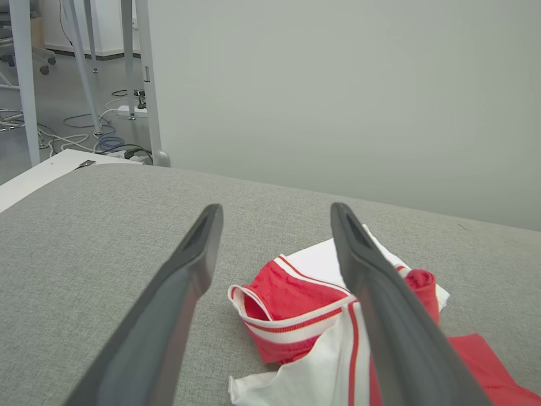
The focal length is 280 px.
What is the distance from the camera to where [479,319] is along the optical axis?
0.272 m

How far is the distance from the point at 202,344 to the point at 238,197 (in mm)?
214

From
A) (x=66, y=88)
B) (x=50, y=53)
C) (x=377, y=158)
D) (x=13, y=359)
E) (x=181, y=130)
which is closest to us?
(x=13, y=359)

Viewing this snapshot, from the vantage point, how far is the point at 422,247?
1.158ft

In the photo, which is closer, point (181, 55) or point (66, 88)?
point (181, 55)

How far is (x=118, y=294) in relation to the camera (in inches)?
9.76

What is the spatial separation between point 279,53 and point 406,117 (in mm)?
290

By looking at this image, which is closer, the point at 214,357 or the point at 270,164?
the point at 214,357

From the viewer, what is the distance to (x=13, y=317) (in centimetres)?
21.9

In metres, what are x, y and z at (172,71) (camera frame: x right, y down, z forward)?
(-0.219, -0.294, 0.597)

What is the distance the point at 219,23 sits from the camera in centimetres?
52.2

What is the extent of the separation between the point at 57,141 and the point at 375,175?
1.344m

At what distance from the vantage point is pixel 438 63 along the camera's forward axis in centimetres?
49.4

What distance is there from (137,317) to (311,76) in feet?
1.877

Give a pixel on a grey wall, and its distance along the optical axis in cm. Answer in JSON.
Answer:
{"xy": [384, 102], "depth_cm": 55.1}

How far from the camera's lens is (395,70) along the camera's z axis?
51.4 cm

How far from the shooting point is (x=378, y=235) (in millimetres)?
362

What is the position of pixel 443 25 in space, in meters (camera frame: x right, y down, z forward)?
(0.299, -0.307, 0.459)
